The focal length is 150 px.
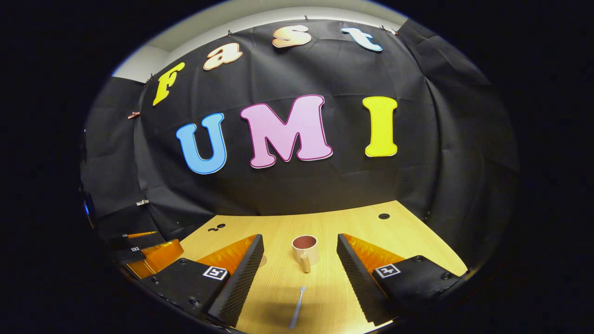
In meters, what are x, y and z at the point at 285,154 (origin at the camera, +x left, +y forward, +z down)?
(0.046, 0.600, -0.078)

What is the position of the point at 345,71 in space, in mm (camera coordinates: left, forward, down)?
(-211, 480, -486)

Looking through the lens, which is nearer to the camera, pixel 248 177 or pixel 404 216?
pixel 404 216

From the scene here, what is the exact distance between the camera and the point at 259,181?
0.658 m

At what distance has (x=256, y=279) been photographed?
313mm

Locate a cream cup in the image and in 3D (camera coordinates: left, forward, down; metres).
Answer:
(305,249), at (-0.023, 0.337, 0.230)

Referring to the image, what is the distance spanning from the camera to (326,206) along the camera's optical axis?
2.279 feet

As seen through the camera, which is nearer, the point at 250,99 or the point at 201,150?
the point at 250,99

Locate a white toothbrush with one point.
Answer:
(296, 313)

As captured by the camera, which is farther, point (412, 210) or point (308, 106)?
point (412, 210)

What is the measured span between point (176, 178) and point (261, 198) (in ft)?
1.758

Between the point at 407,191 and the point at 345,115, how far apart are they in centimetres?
55.7

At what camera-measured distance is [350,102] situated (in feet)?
1.721

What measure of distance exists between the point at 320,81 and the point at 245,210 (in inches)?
32.36

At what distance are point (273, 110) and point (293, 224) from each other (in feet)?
1.861

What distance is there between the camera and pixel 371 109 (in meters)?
0.524

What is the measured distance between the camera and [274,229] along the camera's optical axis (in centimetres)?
61.7

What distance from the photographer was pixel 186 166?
64.3 centimetres

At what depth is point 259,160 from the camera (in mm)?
613

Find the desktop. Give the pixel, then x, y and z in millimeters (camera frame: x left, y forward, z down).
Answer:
[325, 227], at (-117, 570, 266)
